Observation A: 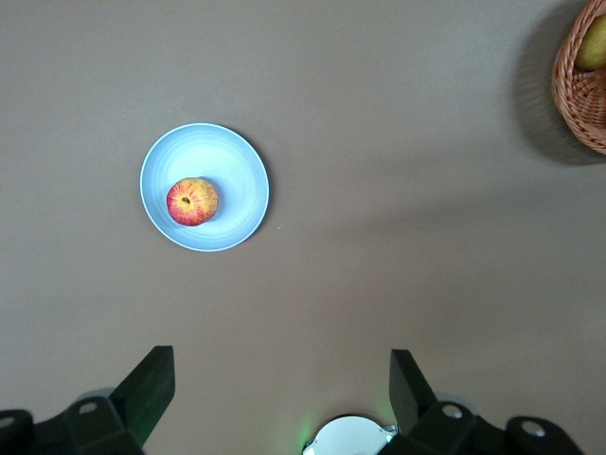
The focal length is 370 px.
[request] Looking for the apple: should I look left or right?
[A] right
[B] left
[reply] [B] left
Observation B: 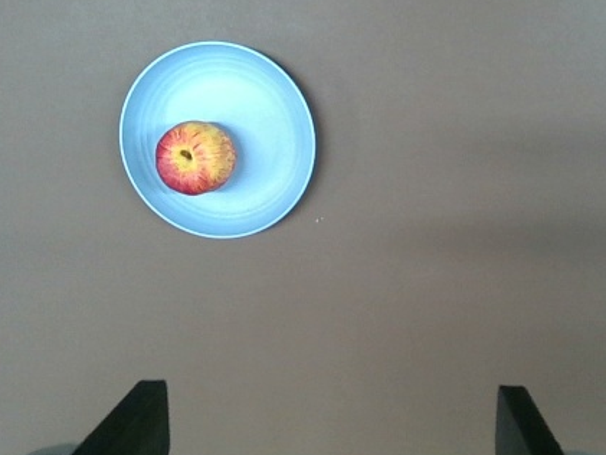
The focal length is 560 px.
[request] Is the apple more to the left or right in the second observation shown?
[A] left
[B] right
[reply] [A] left
